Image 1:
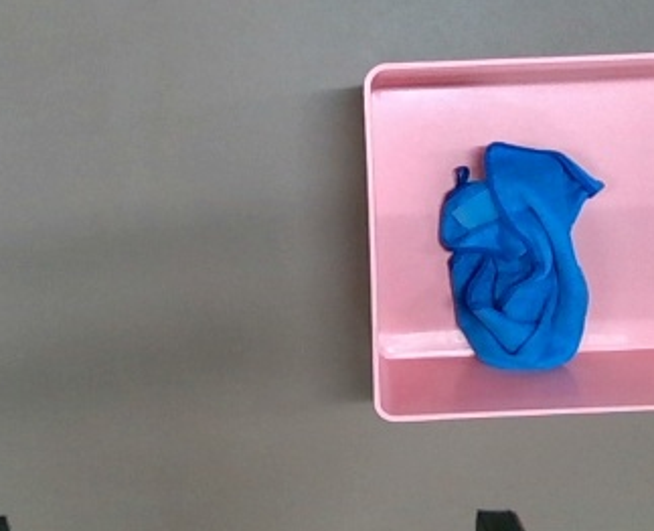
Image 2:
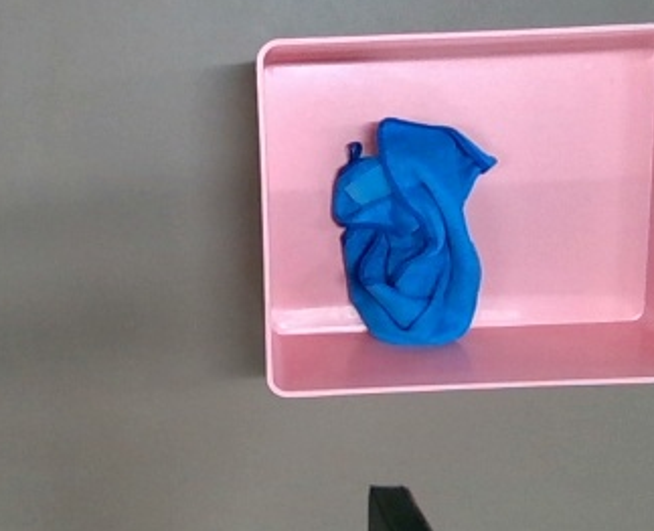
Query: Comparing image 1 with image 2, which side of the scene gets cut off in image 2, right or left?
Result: left
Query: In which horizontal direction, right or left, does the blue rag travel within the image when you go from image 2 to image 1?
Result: right
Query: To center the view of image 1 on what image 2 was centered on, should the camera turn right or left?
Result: right
